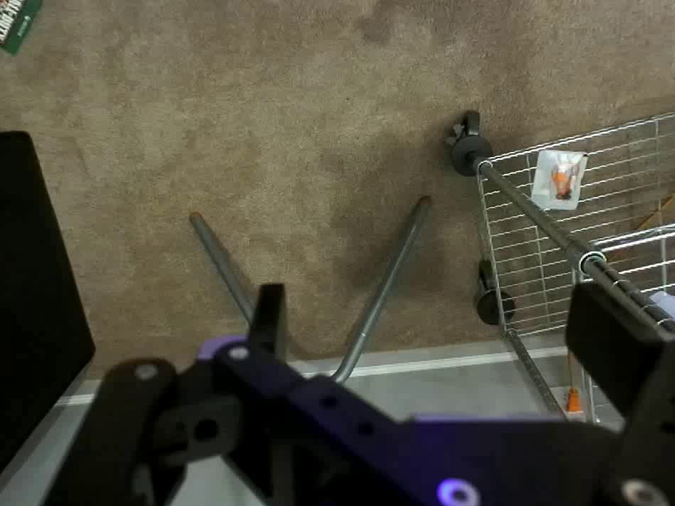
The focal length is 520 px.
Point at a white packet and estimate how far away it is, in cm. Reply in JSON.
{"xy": [558, 180], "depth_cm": 102.1}
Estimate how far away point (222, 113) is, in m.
1.20
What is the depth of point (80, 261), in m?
1.33
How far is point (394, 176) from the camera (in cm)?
125.4
